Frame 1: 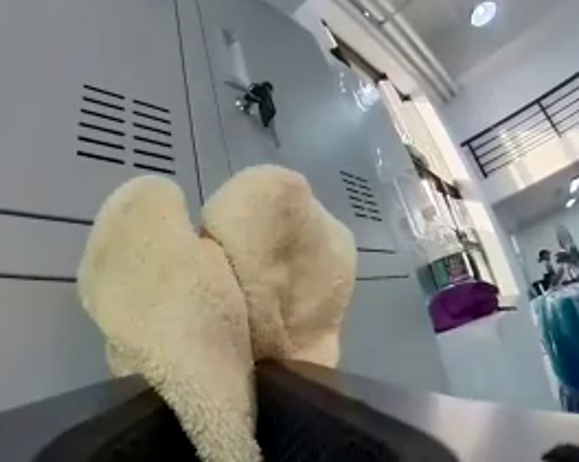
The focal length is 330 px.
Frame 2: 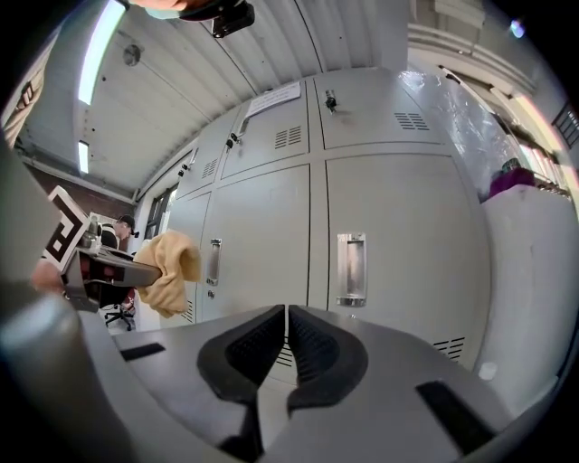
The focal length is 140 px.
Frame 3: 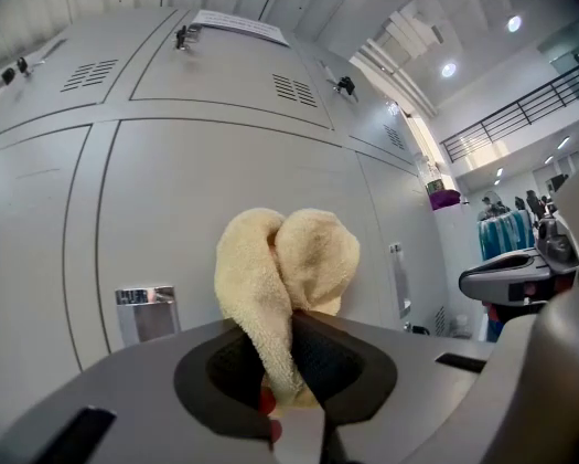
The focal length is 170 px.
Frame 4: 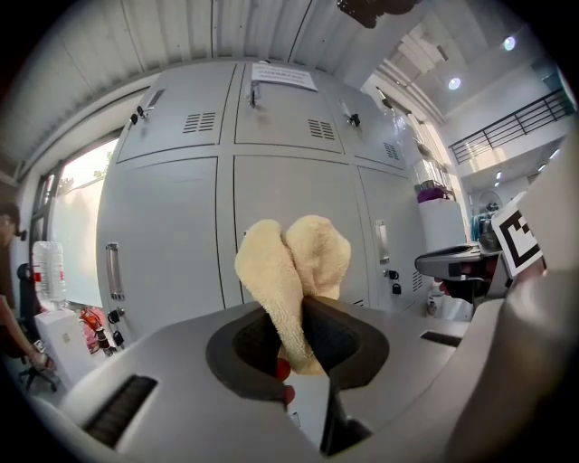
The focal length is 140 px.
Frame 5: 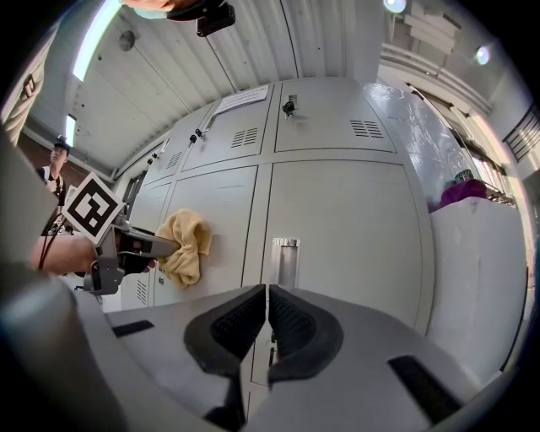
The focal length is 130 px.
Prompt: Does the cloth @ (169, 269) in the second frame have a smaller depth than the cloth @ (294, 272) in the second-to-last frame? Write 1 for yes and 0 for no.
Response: 0

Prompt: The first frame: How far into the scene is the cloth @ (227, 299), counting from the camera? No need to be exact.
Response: 94 mm.

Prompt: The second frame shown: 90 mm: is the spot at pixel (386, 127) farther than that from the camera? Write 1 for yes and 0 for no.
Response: 1

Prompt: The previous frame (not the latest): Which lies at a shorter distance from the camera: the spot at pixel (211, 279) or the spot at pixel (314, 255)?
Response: The spot at pixel (314, 255).

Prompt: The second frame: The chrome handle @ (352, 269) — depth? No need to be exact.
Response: 186 mm.

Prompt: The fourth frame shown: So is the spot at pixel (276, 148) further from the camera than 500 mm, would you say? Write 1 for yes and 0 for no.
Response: 0

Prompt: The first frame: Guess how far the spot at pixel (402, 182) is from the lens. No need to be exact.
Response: 741 mm.

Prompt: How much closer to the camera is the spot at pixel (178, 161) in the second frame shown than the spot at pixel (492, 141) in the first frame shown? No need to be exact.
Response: 4098 mm.

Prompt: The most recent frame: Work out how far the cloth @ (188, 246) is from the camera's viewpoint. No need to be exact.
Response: 200 mm.

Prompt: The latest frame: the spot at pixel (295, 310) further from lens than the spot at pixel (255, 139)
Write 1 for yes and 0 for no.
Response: 0

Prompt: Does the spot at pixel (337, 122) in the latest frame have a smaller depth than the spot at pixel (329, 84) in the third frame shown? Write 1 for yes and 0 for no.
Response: 1

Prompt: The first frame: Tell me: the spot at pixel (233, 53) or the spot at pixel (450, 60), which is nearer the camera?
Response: The spot at pixel (233, 53).

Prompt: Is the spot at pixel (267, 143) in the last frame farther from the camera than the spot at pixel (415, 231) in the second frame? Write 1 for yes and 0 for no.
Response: 1

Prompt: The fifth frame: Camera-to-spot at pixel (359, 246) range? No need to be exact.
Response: 159 mm.

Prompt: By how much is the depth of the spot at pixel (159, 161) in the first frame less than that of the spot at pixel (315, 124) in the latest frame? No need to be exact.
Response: 45 mm.

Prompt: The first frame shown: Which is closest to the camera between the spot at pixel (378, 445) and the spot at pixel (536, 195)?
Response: The spot at pixel (378, 445).

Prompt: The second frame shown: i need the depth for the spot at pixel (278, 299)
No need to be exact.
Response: 216 mm.

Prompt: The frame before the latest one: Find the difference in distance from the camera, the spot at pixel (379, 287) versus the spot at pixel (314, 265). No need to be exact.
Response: 178 mm.

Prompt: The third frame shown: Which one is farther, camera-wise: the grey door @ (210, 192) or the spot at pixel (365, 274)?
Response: The spot at pixel (365, 274).

